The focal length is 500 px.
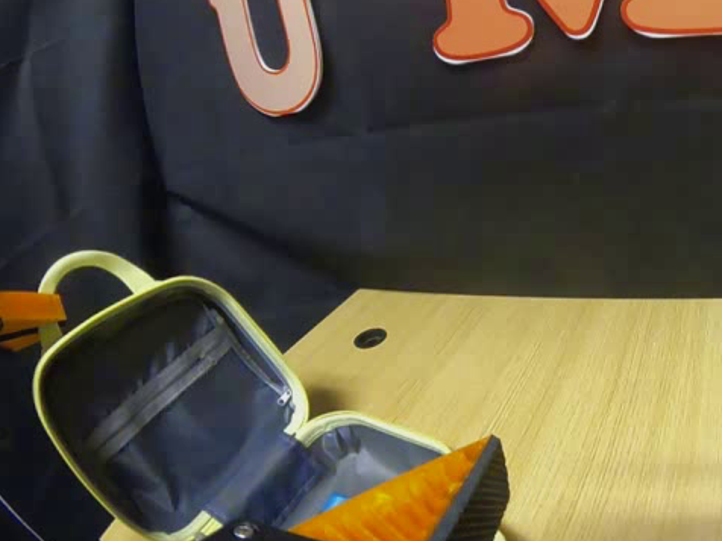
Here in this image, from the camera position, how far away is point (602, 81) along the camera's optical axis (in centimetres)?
38.5

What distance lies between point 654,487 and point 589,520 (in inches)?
2.65

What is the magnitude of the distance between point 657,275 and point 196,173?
83.4 cm

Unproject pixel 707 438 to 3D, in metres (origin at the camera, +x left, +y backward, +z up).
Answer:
(-0.291, -0.338, -0.188)

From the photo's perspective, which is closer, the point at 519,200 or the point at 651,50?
the point at 651,50

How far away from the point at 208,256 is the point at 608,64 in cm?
84.4

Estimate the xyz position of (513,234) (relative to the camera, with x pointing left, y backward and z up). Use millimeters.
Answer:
(-189, -583, 51)

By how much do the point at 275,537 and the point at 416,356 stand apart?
0.571 m

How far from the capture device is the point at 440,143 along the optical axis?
0.551m

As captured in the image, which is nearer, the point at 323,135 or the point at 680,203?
the point at 680,203

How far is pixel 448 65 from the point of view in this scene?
479mm

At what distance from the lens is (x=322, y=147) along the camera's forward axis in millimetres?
674

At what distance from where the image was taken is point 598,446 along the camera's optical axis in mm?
398

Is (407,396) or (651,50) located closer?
(651,50)

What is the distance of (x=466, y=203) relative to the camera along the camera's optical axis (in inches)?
23.31

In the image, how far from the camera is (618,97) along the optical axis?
386mm

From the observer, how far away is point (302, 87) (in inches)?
24.65
